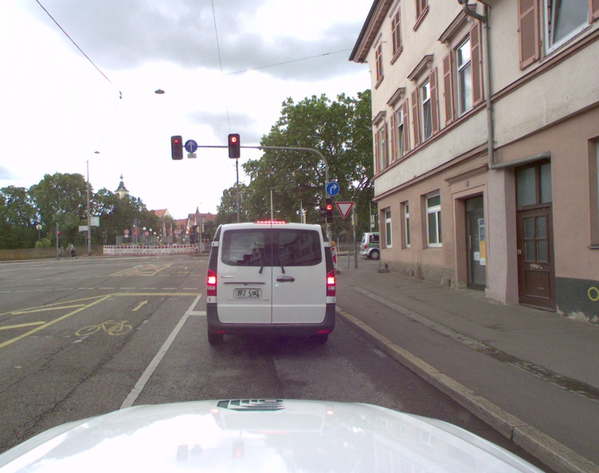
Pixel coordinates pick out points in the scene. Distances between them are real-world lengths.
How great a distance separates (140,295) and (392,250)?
36.0 feet

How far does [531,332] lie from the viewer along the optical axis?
22.7ft

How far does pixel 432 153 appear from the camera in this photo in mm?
13577

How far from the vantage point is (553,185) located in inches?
329

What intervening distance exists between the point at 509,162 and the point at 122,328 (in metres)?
8.60

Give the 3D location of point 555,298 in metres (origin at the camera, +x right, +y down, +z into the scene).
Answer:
(4.76, 1.18, 8.43)

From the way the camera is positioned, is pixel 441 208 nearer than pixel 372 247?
Yes

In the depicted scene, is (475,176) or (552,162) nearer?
(552,162)

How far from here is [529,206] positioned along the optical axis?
9.30 metres

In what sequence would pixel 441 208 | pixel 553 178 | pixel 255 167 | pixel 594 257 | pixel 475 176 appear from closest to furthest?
pixel 594 257
pixel 553 178
pixel 475 176
pixel 441 208
pixel 255 167

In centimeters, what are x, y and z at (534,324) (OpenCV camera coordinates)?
(395, 151, 757)

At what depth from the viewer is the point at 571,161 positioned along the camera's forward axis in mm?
7948

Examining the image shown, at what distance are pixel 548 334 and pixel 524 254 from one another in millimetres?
3130

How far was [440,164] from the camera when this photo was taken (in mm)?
13028

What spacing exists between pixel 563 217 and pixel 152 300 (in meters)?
9.24

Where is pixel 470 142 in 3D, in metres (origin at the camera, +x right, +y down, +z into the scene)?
(4.26, -2.36, 11.16)

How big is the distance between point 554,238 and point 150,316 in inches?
318

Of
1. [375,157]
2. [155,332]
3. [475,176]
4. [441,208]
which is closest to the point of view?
[155,332]

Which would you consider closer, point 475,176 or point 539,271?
point 539,271

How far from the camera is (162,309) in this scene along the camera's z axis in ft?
29.3

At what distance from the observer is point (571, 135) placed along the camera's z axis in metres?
7.94

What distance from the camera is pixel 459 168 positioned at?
38.7ft

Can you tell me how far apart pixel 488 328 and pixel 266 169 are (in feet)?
123
